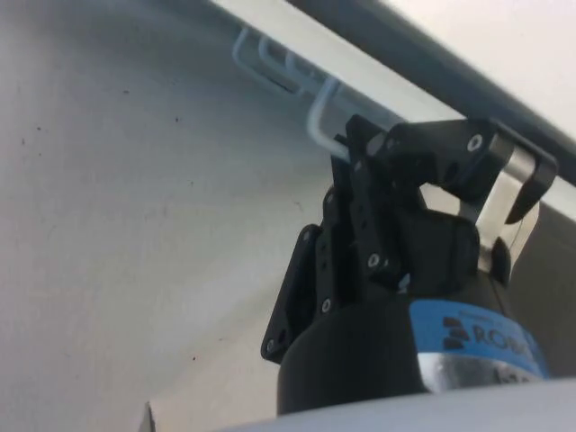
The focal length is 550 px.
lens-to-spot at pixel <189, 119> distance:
488 millimeters
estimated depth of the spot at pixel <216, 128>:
496 millimeters
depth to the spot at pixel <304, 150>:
524 millimeters
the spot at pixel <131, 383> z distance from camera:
565 millimeters
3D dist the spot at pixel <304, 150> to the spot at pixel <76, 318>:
270 millimeters
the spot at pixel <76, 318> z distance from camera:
526 millimeters
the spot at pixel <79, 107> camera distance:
462 millimeters
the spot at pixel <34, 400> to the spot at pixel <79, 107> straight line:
295 millimeters
